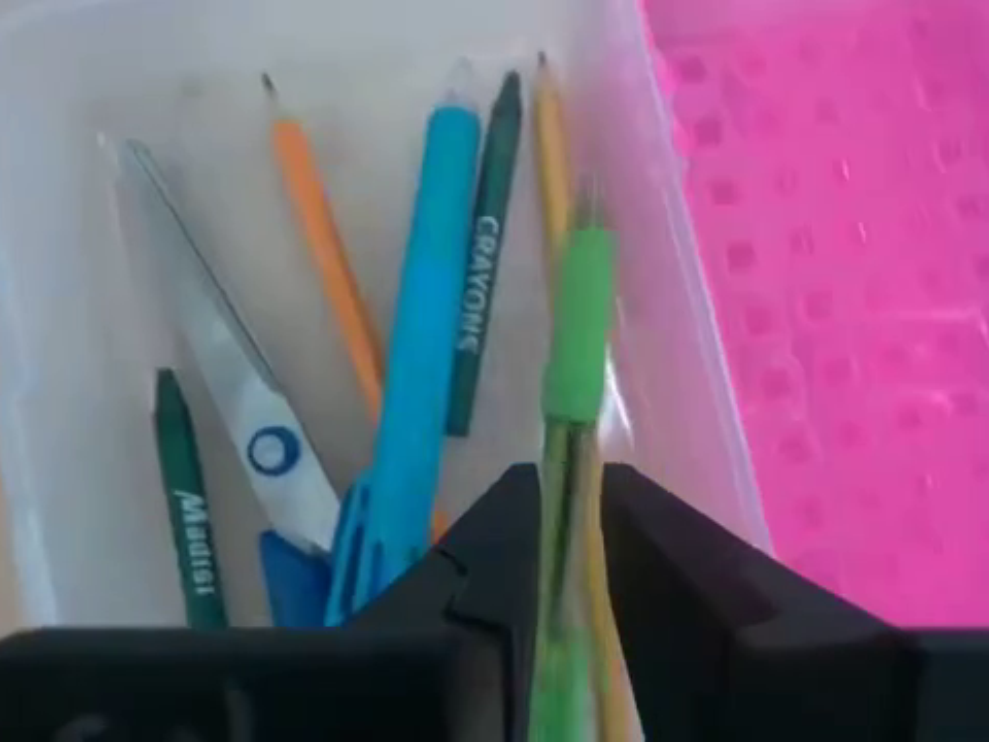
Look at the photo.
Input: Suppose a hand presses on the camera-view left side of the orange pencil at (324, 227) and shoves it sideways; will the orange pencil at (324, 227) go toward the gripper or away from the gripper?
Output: toward the gripper
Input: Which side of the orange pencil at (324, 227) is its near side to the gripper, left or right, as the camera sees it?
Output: right
